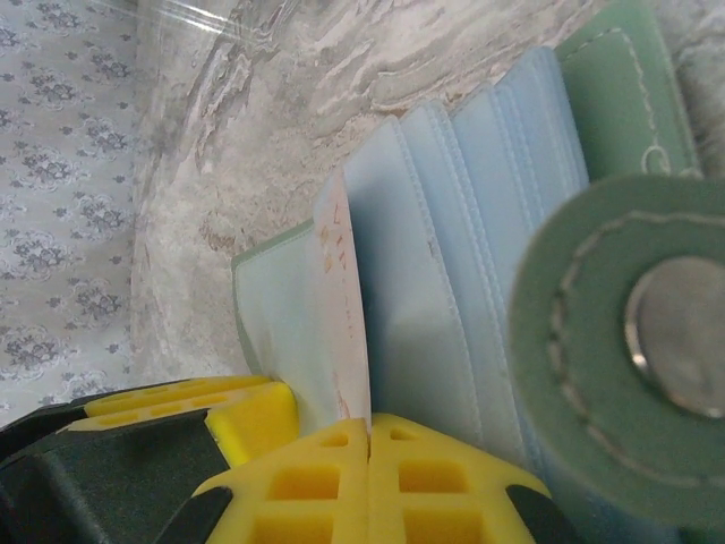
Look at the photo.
- How far away does the pale blue sleeves seen at (453,261) sit from the point where this was shot? Tell me briefly.
- Somewhere near 3.0 inches.
- Find out if point (13,252) is farther than 50 inches from the camera
- no
- How far away does point (194,489) sit from the point where this was shot? Answer in a sentence.
- Point (194,489) sits about 4.4 inches away.
